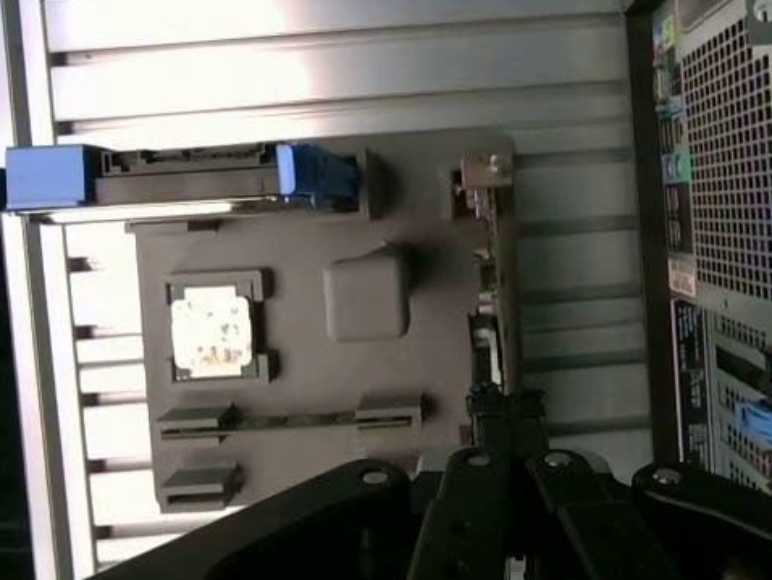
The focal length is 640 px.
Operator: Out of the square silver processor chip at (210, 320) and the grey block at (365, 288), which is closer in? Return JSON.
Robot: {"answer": "grey block"}
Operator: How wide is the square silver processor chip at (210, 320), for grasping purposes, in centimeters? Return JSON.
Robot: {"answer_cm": 4.4}
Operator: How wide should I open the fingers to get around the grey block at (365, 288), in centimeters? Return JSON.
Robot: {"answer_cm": 2.9}
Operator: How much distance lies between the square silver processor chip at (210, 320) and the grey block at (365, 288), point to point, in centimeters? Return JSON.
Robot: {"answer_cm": 16.5}
